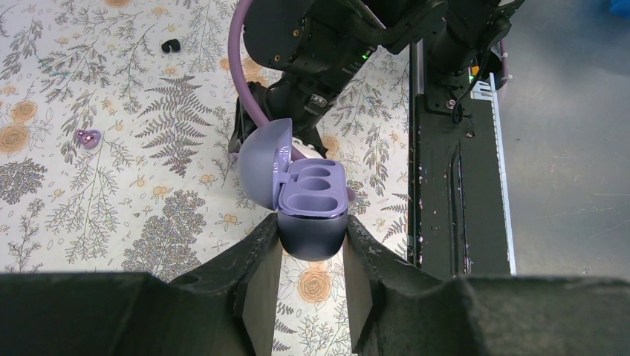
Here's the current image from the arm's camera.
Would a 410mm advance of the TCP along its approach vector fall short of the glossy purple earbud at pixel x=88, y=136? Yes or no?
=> no
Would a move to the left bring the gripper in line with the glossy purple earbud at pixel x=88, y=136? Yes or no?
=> yes
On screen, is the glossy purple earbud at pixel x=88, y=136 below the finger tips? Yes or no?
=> No.
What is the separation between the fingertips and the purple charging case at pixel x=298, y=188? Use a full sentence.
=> The gap between the jaw tips and the purple charging case at pixel x=298, y=188 is about 1.1in.
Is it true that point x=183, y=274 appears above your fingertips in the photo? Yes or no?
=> No.
